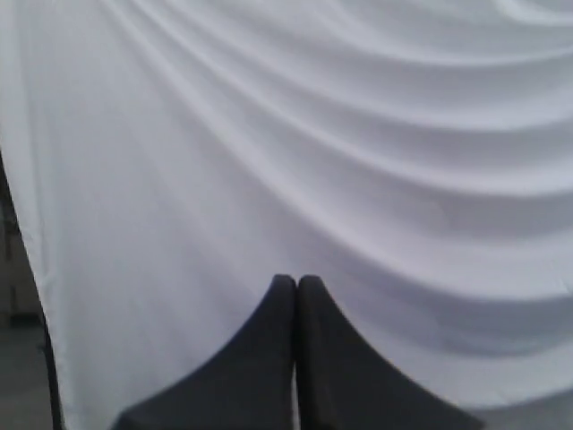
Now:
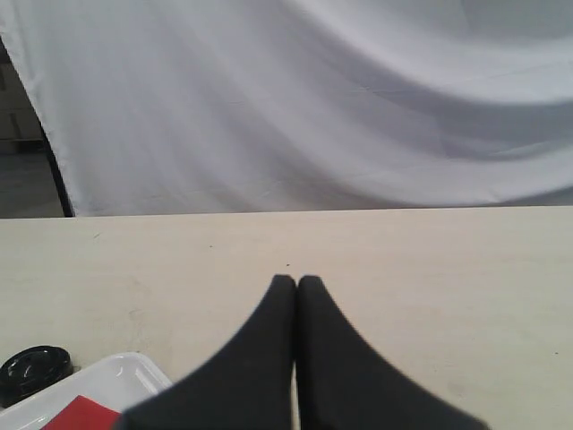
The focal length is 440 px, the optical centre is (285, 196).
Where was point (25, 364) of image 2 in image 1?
out of view
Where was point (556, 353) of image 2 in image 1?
out of view
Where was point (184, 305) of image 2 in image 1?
out of view
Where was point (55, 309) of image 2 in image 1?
out of view
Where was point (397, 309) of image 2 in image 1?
out of view
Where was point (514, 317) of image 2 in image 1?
out of view
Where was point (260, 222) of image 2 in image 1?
out of view
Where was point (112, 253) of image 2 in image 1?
out of view
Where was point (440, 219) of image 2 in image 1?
out of view
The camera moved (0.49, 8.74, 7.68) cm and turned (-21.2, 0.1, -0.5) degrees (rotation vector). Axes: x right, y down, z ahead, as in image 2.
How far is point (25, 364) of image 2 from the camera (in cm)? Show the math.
Same point in image 1: out of view, so can't triangulate
Depth ~ 40.1 cm
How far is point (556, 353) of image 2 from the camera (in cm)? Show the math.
Same point in image 1: out of view, so can't triangulate
Depth ~ 40.4 cm
